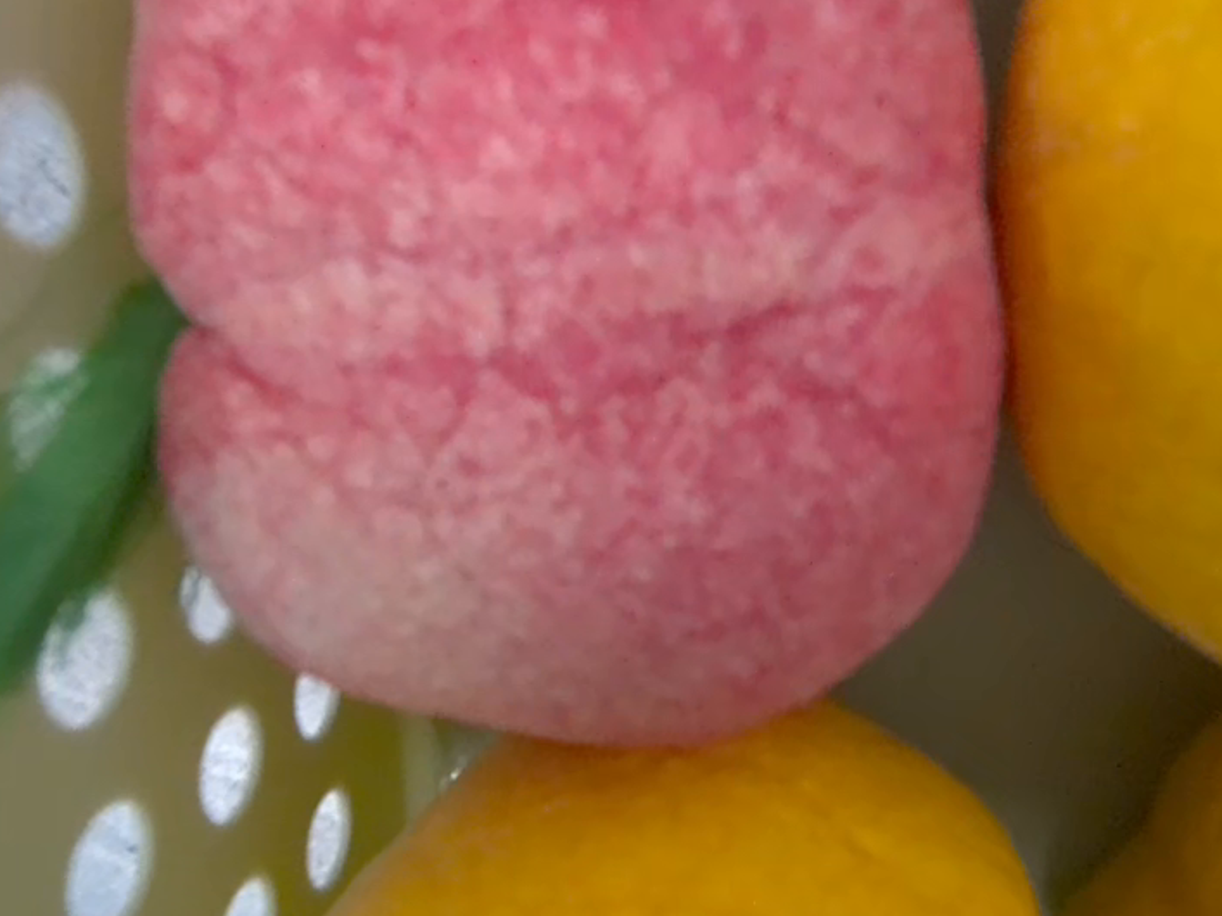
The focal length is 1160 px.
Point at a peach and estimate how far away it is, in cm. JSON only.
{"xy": [567, 104], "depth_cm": 6.4}
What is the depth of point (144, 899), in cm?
9.2
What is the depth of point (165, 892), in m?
0.094
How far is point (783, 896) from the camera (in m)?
0.083
